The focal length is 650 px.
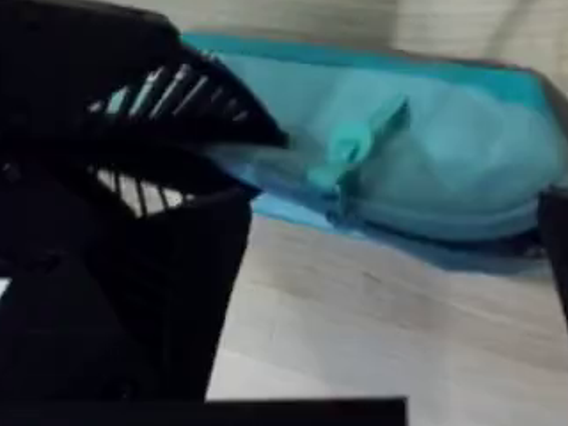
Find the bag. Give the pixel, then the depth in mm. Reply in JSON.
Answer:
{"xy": [435, 153], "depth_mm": 225}

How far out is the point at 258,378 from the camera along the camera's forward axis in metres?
0.388

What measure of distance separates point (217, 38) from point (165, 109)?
115 millimetres

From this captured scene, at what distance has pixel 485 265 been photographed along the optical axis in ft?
0.710

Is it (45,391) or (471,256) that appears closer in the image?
(45,391)

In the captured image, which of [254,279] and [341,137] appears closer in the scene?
[341,137]

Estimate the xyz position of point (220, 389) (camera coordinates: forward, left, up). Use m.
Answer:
(0.405, 0.036, -0.104)

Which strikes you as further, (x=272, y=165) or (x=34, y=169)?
(x=272, y=165)

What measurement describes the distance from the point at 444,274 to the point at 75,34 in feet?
0.648

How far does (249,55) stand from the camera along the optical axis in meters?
0.288

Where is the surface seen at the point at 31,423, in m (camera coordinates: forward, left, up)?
(0.114, 0.039, -0.033)

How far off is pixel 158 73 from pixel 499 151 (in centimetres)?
11.7

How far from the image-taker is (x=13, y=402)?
0.392ft

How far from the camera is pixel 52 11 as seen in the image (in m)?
0.192

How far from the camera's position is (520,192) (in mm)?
210

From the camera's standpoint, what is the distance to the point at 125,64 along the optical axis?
0.658 feet

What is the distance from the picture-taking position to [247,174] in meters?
0.234

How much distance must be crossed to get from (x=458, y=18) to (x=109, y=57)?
15.4 centimetres
